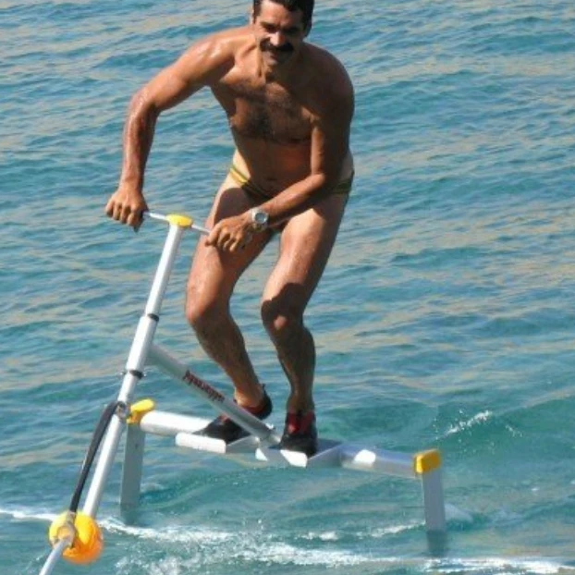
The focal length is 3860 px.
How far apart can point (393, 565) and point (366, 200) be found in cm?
1381

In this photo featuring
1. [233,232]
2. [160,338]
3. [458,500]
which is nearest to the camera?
[233,232]

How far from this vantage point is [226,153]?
35.0 m

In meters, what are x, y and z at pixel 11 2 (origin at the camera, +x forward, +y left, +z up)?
(47.37, 3.39, 3.50)

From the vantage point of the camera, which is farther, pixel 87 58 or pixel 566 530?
pixel 87 58

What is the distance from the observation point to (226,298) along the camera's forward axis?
59.4 feet

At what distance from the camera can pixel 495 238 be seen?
97.9 ft

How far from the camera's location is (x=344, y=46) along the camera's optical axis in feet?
132

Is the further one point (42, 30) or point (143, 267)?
point (42, 30)

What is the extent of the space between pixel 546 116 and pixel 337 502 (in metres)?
15.4

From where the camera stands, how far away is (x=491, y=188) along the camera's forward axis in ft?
106

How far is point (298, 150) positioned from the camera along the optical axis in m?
17.6

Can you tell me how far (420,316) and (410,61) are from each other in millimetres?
12840

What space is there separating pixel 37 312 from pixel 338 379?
416cm

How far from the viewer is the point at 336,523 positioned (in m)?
20.1

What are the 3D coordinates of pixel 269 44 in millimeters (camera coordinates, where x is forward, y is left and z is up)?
(16442, 77, 1034)

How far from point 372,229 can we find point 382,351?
18.0ft

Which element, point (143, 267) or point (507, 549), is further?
point (143, 267)

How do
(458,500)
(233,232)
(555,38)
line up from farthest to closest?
1. (555,38)
2. (458,500)
3. (233,232)

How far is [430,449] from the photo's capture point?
21128mm

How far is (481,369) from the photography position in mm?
24211

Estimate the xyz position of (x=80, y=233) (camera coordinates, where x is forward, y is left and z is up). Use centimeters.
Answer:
(3168, 170, 44)

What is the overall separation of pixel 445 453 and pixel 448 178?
36.0ft
